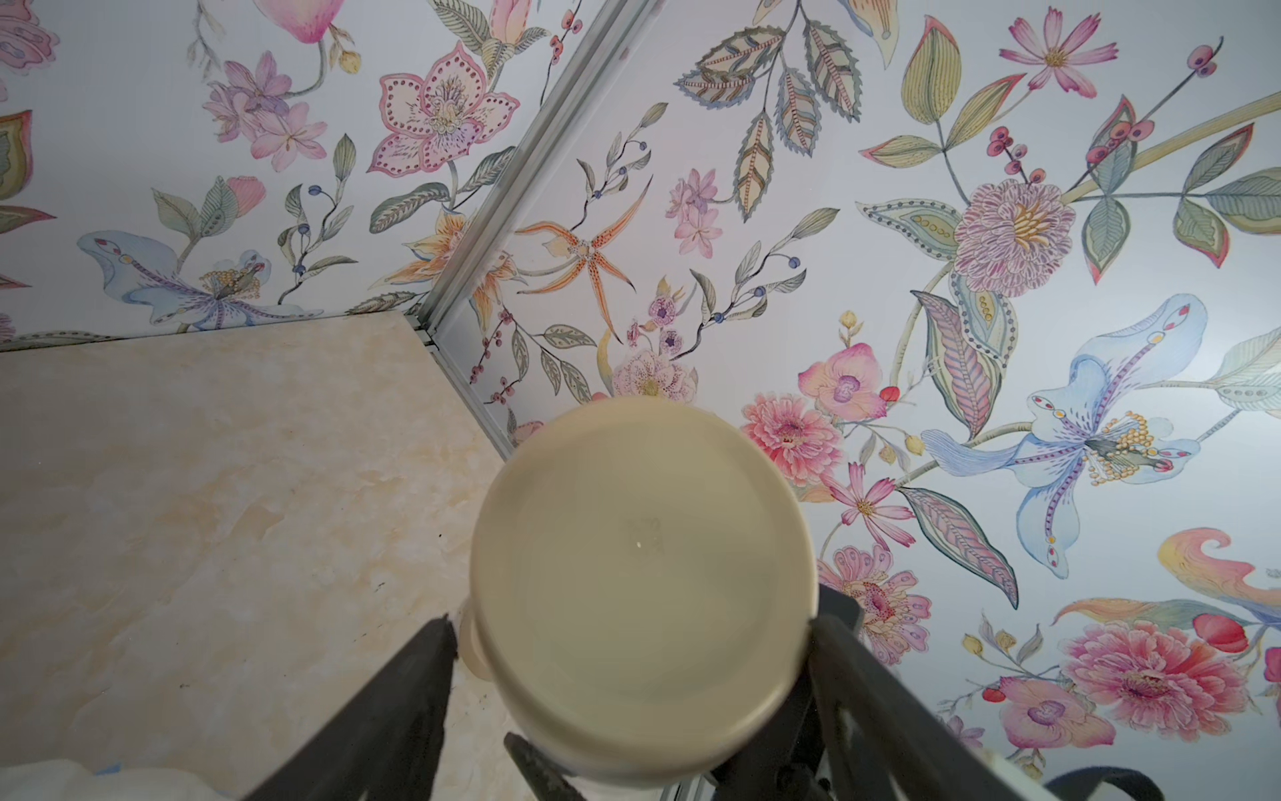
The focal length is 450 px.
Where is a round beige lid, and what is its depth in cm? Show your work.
Pixel: (647, 588)
Opposite edges: (482, 643), (807, 530)
Size in pixels = sqrt((807 - 482)**2 + (643 - 530)**2) = 344 px
True size ~ 7.1 cm
Depth = focal length * true size / size in pixels = 450 * 7.1 / 344 = 9.3 cm
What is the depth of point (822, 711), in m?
0.091
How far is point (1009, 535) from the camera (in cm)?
47.8
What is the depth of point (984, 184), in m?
0.424
